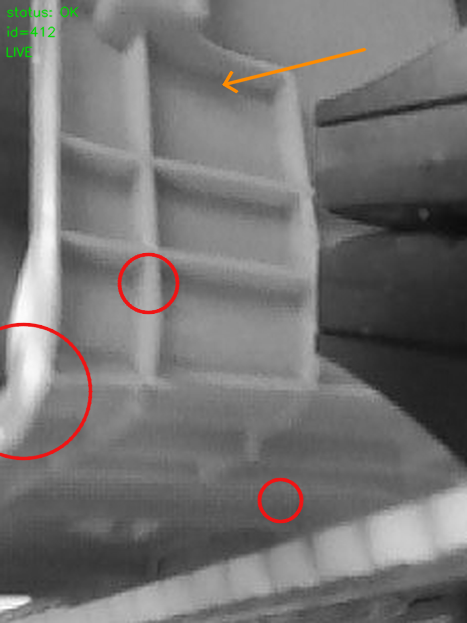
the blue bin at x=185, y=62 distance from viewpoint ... 272 mm.
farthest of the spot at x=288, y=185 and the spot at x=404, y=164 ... The spot at x=288, y=185.
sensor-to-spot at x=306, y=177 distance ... 285 mm.
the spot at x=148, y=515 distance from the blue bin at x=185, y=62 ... 181 mm.
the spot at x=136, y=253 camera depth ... 242 mm.
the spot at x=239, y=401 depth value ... 262 mm.
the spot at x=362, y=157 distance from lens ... 103 mm.
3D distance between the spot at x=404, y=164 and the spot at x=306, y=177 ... 190 mm.
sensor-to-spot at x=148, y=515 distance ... 380 mm.
